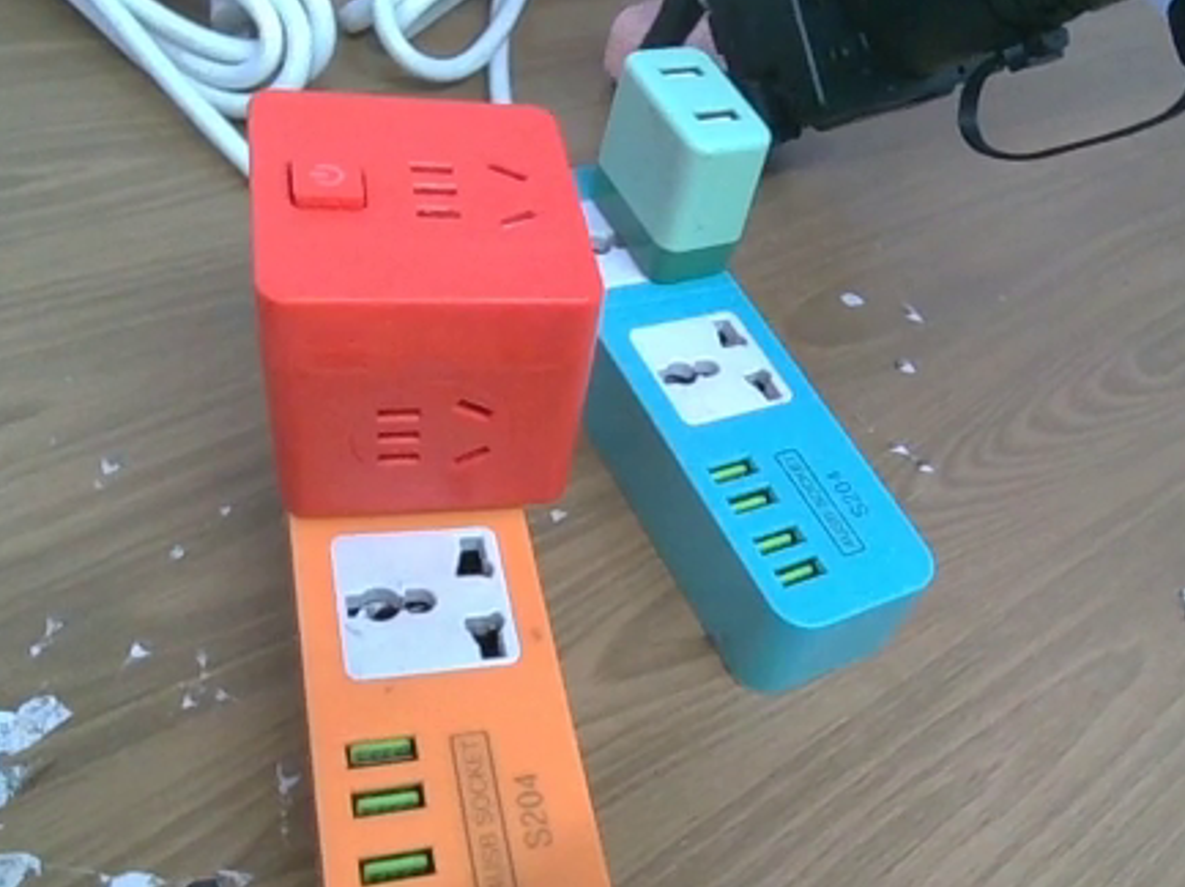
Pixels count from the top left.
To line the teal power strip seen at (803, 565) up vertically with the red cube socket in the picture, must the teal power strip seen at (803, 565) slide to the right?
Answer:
no
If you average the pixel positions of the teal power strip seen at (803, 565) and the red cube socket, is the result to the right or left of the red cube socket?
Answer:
right
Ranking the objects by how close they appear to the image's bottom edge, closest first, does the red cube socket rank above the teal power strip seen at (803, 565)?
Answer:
no
